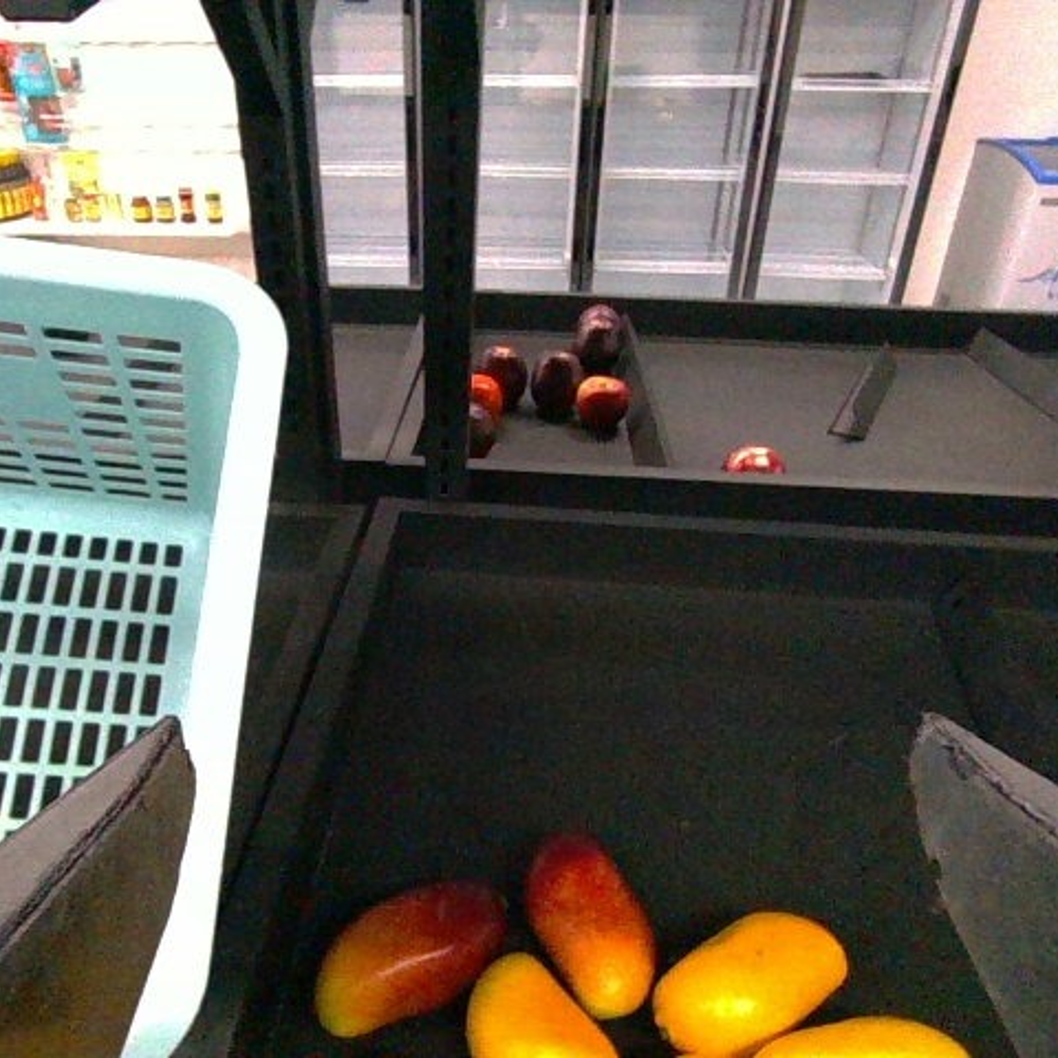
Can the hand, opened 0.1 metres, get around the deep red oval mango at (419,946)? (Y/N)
Y.
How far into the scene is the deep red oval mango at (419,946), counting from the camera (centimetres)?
The depth is 49.3 centimetres.
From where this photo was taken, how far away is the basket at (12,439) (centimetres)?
It's roughly 42.4 centimetres from the lens.
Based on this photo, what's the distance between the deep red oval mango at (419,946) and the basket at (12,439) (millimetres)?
Straight line: 347 millimetres.
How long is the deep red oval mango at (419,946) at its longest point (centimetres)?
That's around 11.9 centimetres.
